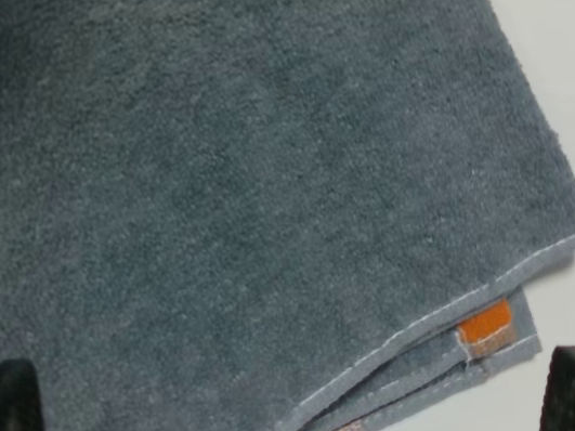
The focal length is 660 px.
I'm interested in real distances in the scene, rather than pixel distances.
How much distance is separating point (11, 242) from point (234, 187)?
0.218ft

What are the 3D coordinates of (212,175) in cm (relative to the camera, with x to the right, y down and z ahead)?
(-2.3, -1.2, 19.9)

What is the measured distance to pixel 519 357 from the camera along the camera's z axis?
8.88 inches

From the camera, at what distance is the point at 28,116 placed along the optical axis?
18.9cm

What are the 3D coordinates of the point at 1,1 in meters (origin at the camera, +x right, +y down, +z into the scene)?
(-0.080, -0.060, 0.187)

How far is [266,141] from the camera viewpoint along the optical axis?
7.92 inches

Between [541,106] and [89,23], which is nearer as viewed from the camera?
[89,23]

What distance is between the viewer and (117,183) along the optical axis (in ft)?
0.64

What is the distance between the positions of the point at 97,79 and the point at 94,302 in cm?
6.5

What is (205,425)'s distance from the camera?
0.20 m

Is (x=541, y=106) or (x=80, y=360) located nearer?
(x=80, y=360)

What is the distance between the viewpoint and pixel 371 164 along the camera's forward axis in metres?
0.21

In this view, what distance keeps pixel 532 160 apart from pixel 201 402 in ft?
0.43

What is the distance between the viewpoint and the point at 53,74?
19.0cm

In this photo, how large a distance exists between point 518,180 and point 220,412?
121 mm

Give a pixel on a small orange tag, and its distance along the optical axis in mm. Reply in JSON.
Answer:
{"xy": [485, 322], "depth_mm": 219}

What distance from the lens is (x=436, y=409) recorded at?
222 mm
